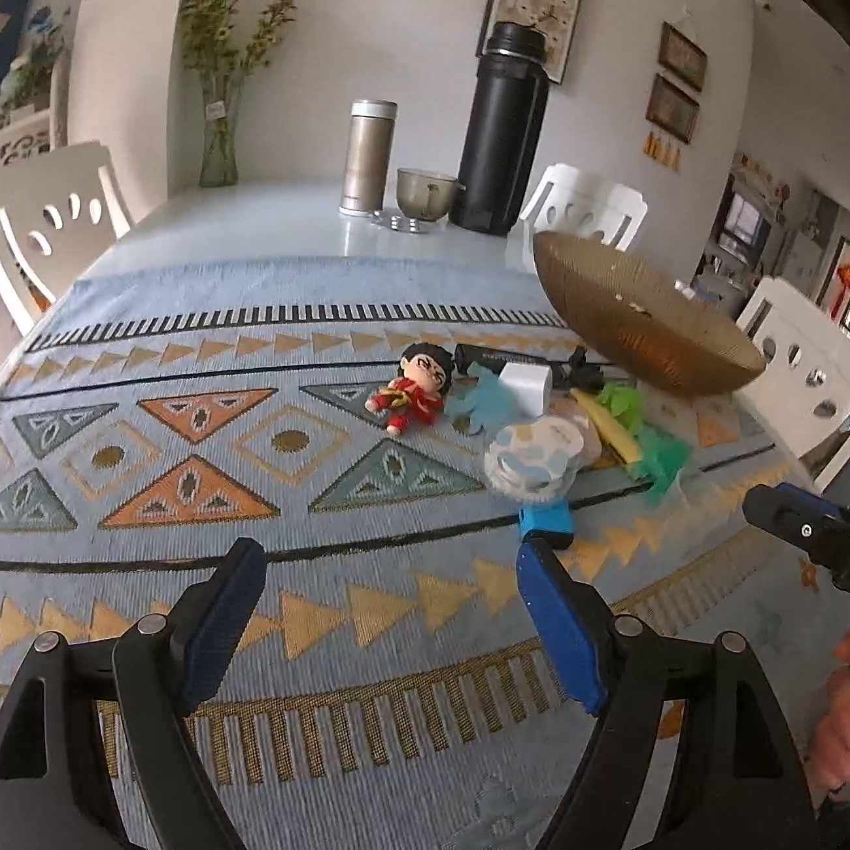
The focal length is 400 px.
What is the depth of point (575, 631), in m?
0.069
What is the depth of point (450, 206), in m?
0.579
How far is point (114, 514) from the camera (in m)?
0.148
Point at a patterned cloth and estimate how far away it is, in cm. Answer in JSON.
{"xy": [390, 703], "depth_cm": 11.5}
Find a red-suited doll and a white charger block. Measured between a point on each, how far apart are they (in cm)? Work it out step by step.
Red-suited doll: pixel (418, 391), depth ≈ 21.3 cm
White charger block: pixel (527, 382), depth ≈ 21.4 cm
Offset in the image plane ≈ 6.2 cm
Depth offset = 21.4 - 21.3 = 0.1 cm
Straight-line distance = sqrt(offset in the image plane^2 + depth offset^2) = sqrt(6.2^2 + 0.1^2) = 6.2 cm
